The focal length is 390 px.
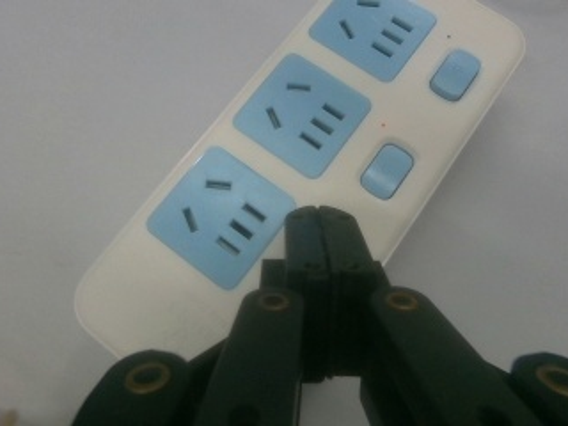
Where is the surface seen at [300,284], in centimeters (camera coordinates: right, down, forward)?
(0.3, 1.4, 7.6)

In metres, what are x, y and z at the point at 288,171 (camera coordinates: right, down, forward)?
(0.001, -0.013, 0.120)

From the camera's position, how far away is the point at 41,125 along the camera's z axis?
0.516 ft

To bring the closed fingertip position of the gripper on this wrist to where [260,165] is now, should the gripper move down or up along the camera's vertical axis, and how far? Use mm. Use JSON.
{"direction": "up", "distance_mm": 21}

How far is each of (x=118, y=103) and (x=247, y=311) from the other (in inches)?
5.01

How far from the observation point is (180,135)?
0.156 meters

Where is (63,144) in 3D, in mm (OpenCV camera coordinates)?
(-90, -28, 155)

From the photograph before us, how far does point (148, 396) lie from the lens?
5.3cm

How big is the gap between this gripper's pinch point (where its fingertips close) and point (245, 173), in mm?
29

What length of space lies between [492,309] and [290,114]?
0.100 m

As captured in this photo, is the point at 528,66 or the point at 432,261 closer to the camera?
the point at 432,261

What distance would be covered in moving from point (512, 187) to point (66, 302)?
17.4cm

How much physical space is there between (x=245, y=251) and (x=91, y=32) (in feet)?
0.422

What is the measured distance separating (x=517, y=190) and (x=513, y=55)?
1.98 inches

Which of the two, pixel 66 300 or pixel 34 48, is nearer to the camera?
pixel 66 300

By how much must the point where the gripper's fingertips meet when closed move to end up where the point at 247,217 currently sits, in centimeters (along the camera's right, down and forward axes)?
(-1.9, -0.5, 0.4)

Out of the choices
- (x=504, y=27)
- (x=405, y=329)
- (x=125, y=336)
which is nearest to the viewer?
(x=405, y=329)

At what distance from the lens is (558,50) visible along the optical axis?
16.6 centimetres

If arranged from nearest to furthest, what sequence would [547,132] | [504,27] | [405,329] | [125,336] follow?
[405,329] < [125,336] < [504,27] < [547,132]

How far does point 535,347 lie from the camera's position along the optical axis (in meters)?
0.136

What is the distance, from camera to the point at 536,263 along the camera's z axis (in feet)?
0.470

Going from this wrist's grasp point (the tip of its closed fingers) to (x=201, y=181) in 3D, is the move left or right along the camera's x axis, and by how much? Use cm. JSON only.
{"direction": "left", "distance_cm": 3.4}

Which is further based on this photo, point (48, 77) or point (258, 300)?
point (48, 77)

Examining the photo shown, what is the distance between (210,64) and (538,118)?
0.138 metres

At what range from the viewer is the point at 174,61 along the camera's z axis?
16.5 centimetres

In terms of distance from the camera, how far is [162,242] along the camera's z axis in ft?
0.378

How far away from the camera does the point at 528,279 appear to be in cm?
14.2
